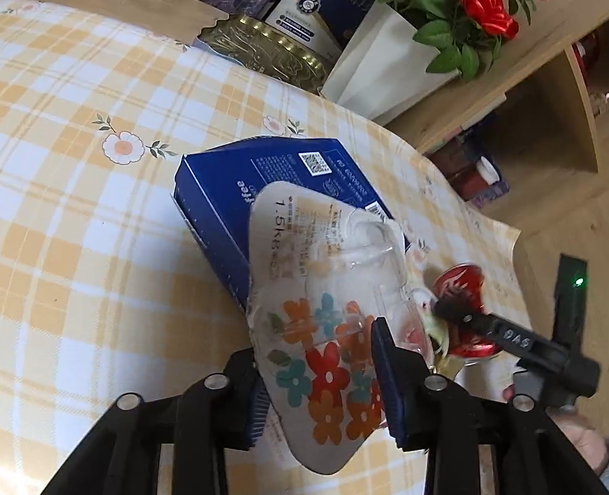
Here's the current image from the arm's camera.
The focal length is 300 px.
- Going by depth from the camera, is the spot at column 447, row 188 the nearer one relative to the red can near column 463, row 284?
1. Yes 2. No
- 2.
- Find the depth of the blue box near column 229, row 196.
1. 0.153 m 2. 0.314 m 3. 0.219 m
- 1.
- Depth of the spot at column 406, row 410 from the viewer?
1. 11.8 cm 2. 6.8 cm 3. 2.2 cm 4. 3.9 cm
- 2.
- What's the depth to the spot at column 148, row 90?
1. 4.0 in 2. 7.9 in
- 2.
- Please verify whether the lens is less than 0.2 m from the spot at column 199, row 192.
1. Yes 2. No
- 1.
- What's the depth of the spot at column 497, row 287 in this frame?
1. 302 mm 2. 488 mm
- 2.
